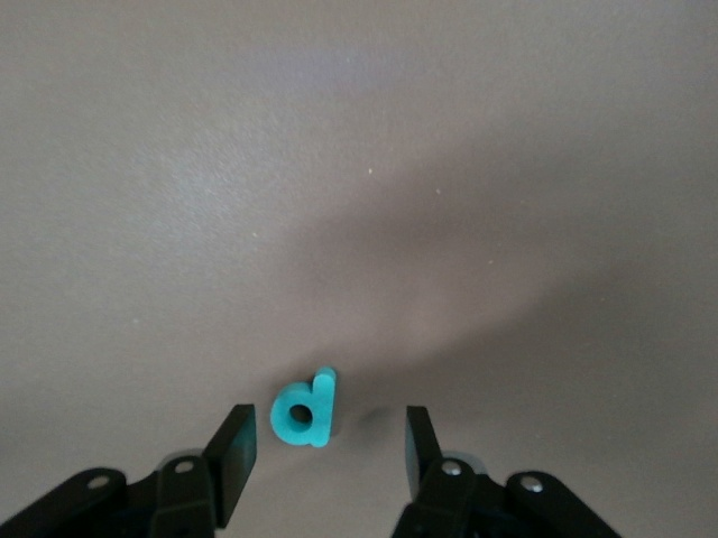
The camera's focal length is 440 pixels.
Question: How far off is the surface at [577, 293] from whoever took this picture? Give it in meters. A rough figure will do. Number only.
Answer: 0.17

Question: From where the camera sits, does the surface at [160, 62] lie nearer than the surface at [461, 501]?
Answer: no

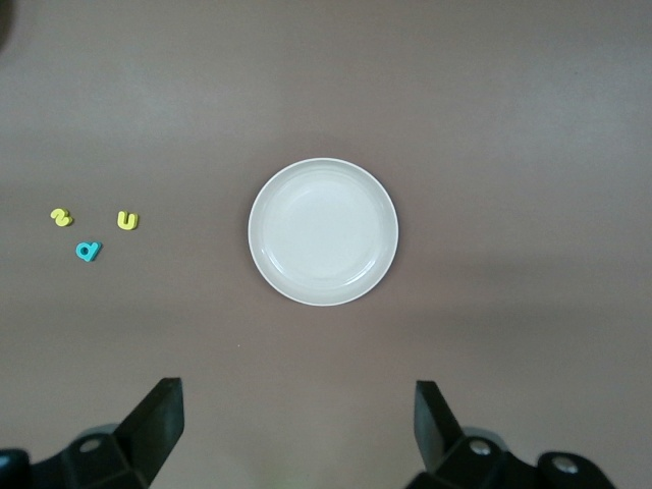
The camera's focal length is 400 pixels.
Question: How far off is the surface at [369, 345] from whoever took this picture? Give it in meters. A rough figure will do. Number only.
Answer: 0.58

